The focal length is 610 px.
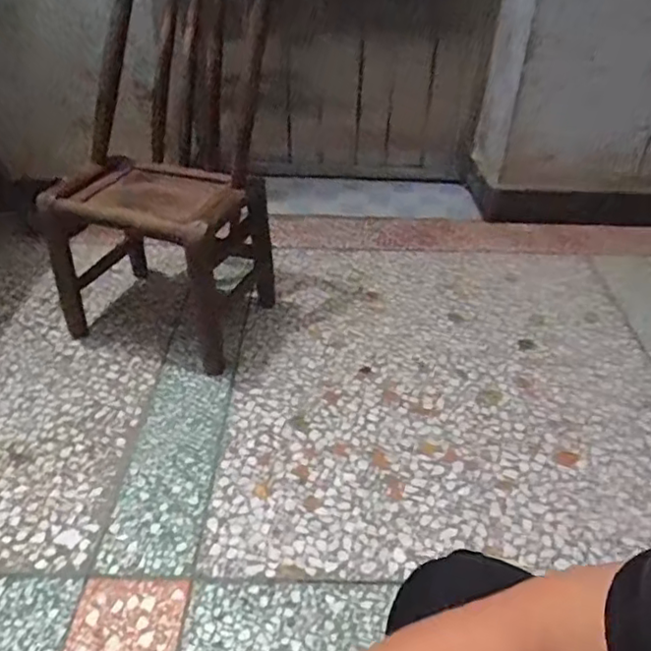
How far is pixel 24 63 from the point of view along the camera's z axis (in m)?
1.388

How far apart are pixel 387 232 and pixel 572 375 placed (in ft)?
1.996

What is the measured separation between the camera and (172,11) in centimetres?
116.7

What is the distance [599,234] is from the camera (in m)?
1.739

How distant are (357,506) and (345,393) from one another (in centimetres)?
24.4

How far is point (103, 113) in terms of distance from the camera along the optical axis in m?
1.250

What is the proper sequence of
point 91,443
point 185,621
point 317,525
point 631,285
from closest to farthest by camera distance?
point 185,621
point 317,525
point 91,443
point 631,285

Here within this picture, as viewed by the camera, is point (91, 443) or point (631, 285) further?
point (631, 285)

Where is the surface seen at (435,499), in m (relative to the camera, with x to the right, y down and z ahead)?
(0.177, 0.280, 1.000)

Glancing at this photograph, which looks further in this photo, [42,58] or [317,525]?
[42,58]

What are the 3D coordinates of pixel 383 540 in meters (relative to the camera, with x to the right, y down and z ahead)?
(0.087, 0.325, 0.941)

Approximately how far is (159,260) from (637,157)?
142.7 centimetres

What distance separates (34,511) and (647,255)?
5.133 ft

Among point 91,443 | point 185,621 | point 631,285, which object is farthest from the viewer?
point 631,285

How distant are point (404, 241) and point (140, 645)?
3.586ft

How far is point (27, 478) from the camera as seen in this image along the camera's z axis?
100.7cm

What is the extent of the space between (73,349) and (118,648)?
622 mm

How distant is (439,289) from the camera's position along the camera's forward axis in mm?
1438

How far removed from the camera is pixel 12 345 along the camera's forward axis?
1.256m

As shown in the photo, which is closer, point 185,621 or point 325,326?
point 185,621

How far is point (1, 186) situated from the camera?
1.482m

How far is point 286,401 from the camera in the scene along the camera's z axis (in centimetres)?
115.7

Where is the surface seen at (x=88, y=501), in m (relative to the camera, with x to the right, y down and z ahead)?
(-0.373, 0.277, 0.976)
